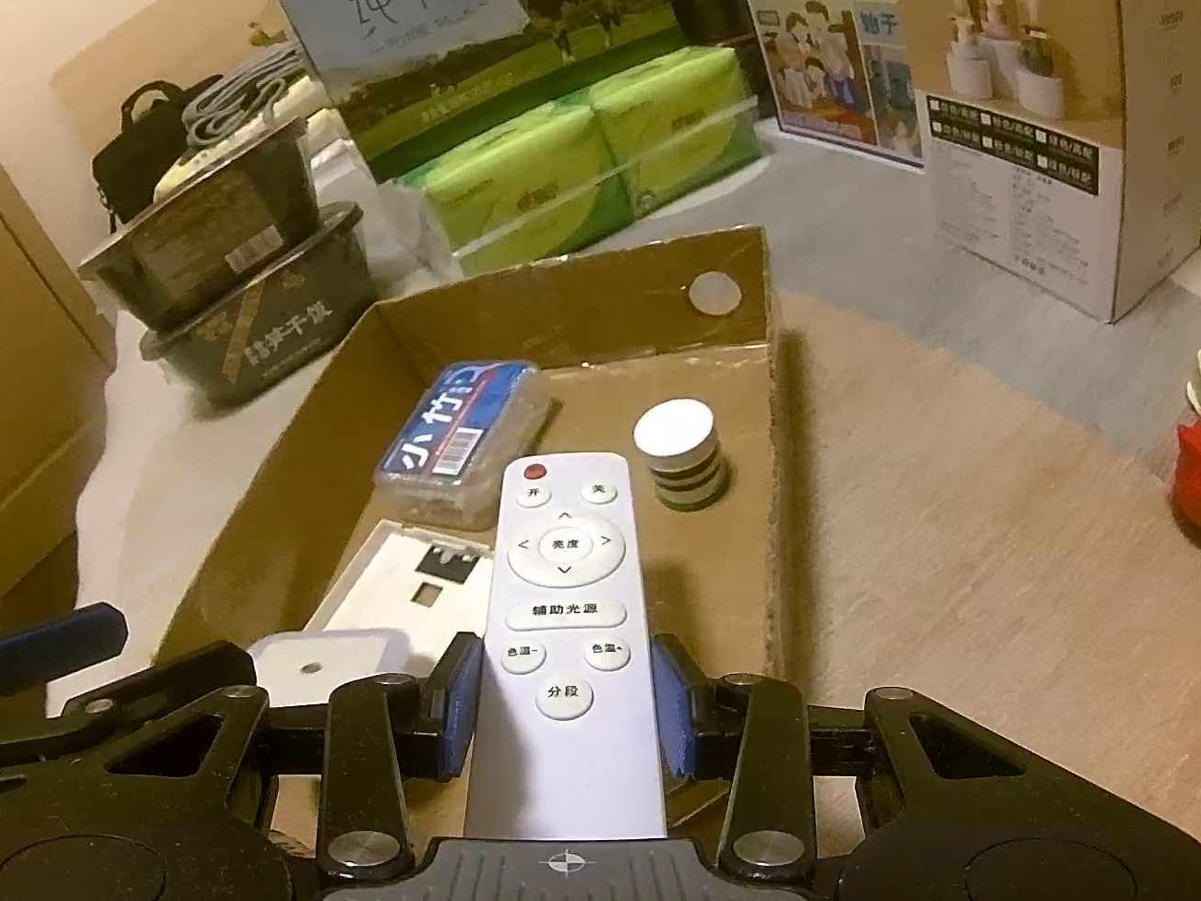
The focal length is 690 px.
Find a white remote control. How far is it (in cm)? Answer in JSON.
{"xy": [564, 763], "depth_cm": 11.4}
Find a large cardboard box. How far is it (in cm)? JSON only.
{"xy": [1056, 46], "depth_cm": 19.0}
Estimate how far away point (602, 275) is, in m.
0.321
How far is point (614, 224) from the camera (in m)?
0.465
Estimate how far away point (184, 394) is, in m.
0.570
